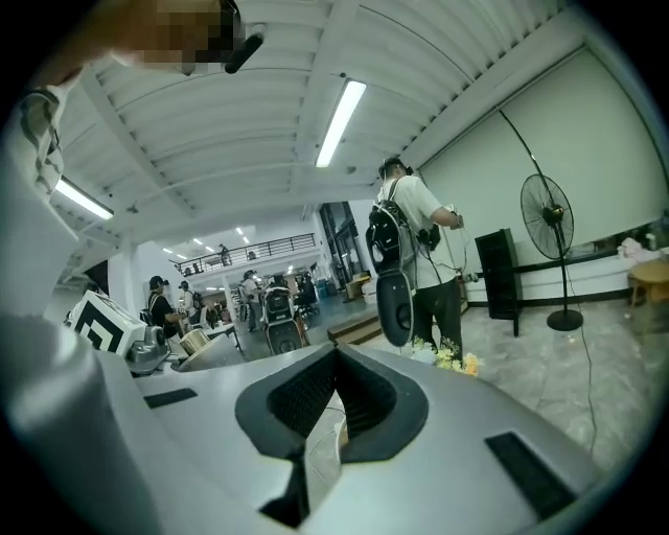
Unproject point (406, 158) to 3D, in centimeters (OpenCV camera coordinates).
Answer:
(123.2, -190.9, 235.0)

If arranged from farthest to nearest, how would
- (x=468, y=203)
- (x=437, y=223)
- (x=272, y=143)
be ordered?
(x=468, y=203) > (x=272, y=143) > (x=437, y=223)

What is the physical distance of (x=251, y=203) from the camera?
8.052 feet

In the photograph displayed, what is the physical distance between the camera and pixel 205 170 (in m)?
1.533

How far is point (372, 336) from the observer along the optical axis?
2.202 meters

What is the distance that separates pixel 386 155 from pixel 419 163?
0.606 meters

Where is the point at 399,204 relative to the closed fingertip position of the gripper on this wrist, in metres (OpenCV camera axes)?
(0.381, -0.418, 0.756)

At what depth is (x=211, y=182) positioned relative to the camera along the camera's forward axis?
1770 mm

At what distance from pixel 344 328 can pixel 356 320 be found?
324 mm

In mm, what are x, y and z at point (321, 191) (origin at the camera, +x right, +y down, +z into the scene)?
(-294, -1452, 2913)

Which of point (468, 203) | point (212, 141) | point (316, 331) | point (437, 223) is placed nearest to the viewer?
point (437, 223)

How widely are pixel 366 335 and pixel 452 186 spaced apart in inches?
105.11

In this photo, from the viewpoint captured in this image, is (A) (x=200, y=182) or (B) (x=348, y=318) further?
(B) (x=348, y=318)

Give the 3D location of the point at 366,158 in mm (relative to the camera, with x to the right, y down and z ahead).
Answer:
(505, -1820, 2346)

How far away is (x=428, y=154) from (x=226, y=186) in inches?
127.18

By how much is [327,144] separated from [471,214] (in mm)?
2207

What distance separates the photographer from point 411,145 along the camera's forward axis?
7.052 feet

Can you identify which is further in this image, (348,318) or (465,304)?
(348,318)

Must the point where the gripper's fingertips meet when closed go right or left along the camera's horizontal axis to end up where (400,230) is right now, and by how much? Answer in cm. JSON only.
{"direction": "right", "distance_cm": 35.6}

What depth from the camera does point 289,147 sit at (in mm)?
1747

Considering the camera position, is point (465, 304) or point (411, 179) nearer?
point (411, 179)

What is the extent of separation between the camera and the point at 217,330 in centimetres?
187.2

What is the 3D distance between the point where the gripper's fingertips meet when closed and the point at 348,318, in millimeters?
2907

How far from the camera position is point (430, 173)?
2283 mm

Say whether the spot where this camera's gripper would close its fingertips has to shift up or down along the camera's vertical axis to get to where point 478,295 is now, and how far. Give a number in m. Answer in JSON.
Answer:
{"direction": "down", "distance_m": 0.378}

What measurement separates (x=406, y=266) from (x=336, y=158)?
85.64 inches

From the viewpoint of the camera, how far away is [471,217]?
1.865 meters
